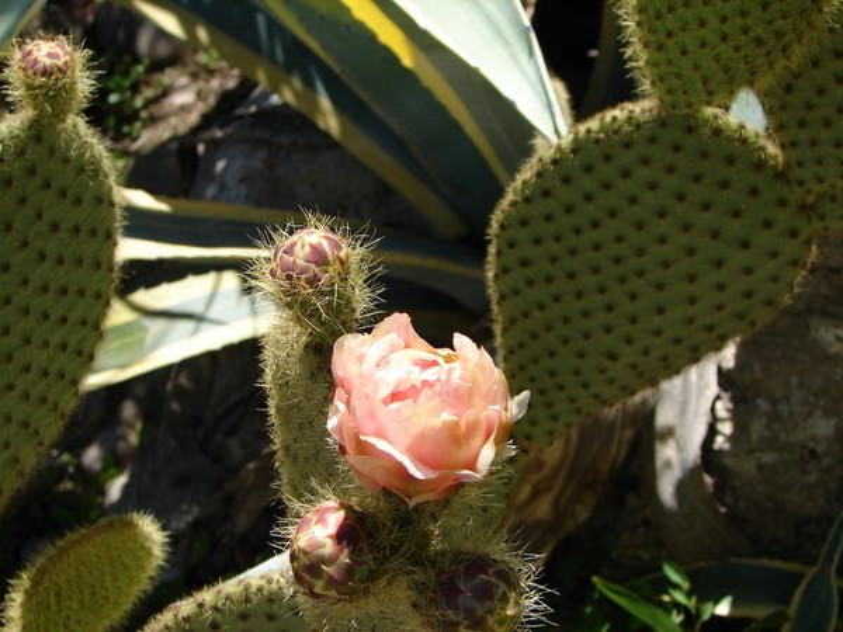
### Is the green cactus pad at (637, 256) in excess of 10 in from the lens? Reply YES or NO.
YES

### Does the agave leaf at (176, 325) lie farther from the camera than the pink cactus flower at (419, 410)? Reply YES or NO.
YES

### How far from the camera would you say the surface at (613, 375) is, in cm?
around 65.5 cm

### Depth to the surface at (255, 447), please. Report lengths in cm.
around 83.8 cm

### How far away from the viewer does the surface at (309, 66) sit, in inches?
around 31.8 in

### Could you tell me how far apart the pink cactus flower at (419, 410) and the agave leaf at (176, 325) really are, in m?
around 0.311 m

